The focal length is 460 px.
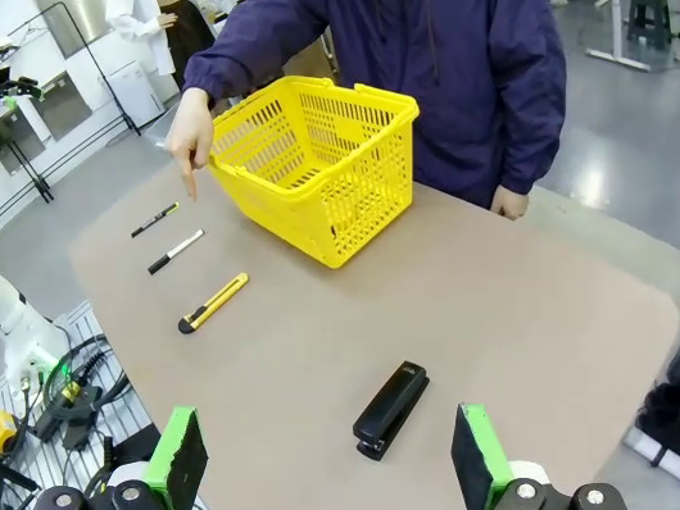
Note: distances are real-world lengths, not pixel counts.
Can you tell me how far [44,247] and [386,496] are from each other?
3.381 m

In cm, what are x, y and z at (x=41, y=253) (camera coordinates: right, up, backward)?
(-218.2, 3.1, -293.4)

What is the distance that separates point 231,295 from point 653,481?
51.29 inches

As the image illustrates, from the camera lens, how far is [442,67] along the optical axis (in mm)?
673

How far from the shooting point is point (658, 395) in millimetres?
1140

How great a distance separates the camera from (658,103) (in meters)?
2.264

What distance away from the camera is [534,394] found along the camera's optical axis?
0.497 meters

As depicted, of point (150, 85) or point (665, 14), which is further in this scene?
point (150, 85)

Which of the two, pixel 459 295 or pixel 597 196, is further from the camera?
pixel 597 196

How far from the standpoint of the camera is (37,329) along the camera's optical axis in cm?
90.8

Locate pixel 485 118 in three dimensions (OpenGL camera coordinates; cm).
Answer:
(24.2, 22.7, -72.6)

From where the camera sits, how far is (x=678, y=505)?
961 millimetres

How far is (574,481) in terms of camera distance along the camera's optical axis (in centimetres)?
41.2

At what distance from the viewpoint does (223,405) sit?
607 mm

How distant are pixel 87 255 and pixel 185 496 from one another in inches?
41.18

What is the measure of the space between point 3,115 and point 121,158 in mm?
1229
